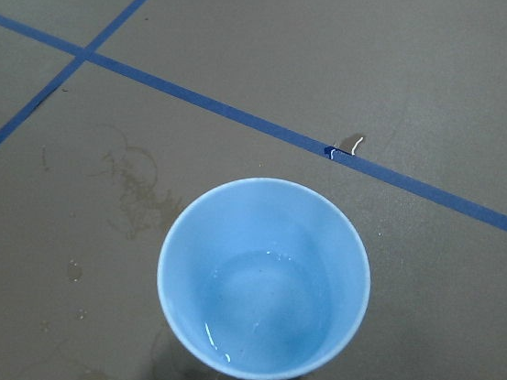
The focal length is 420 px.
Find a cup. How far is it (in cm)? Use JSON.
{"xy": [263, 280], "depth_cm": 22.9}
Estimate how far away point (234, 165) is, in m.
0.277
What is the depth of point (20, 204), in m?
0.272
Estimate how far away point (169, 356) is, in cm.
22.1
